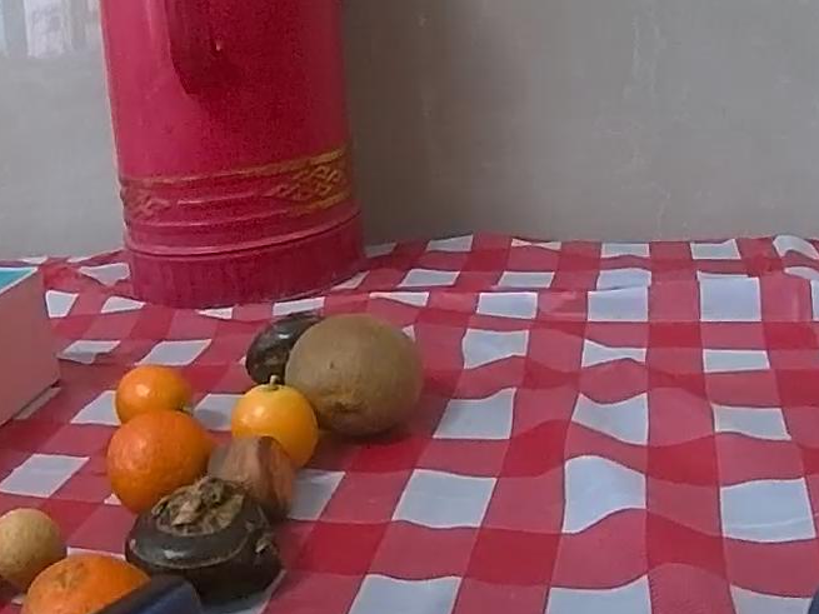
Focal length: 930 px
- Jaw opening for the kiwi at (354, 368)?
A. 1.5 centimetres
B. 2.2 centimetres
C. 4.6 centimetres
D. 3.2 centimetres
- C
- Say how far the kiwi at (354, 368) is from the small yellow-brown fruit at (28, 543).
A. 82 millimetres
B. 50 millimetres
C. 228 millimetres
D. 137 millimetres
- D
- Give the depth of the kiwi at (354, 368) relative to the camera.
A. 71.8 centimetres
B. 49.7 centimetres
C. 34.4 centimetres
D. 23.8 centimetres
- C
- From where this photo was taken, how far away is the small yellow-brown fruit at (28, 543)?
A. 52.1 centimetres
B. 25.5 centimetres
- B
